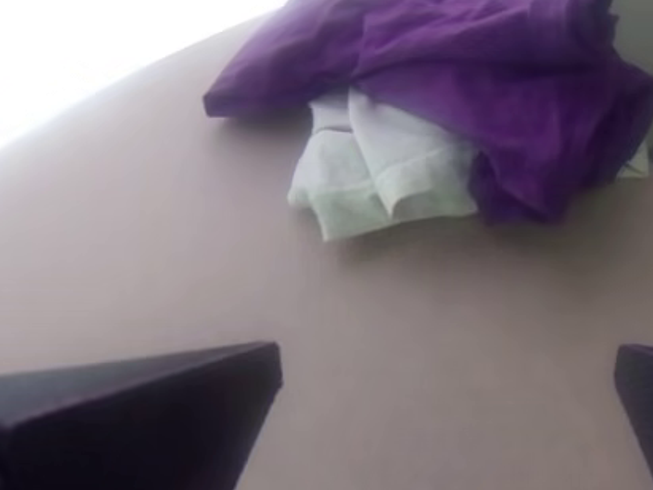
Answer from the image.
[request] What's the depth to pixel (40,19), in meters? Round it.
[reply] 0.57 meters.
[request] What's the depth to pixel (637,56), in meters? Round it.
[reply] 0.90 meters.
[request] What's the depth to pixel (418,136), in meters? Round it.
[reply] 0.29 meters.
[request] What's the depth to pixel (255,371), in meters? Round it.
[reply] 0.10 meters.
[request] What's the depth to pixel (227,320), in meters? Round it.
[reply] 0.31 meters.
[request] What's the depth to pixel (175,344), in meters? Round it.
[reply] 0.31 meters.
